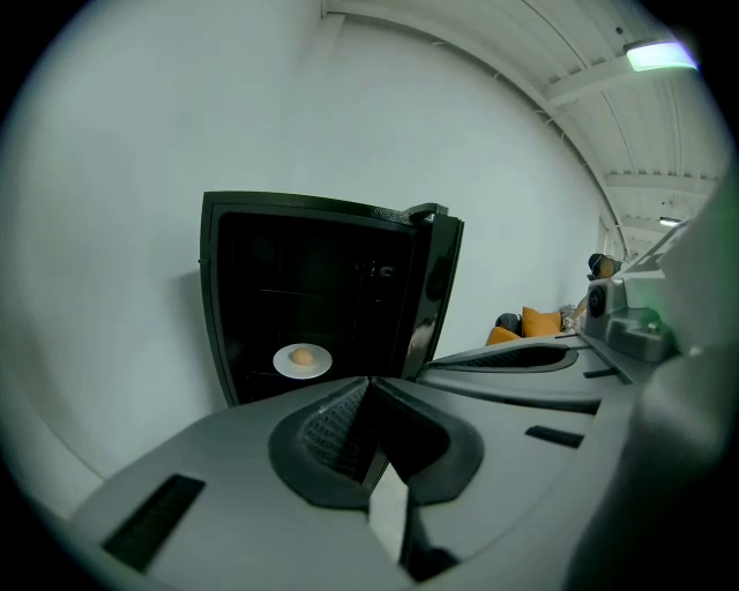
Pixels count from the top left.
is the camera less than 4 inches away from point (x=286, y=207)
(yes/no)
No
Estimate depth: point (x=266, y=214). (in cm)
22.3 centimeters
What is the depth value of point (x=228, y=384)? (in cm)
28.5 centimeters
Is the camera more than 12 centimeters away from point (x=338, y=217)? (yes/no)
Yes
